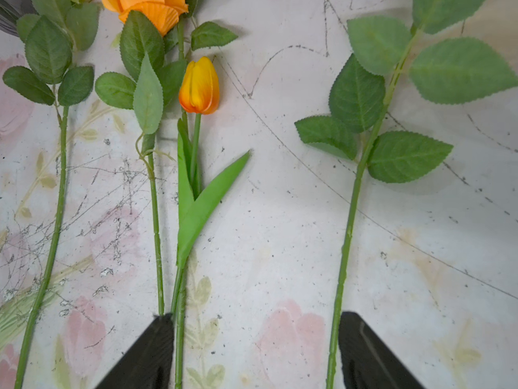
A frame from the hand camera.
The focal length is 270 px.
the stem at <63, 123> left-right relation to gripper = left
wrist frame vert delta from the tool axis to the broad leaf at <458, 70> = 71 mm up
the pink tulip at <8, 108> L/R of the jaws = left
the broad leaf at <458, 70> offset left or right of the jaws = 114 mm to the right
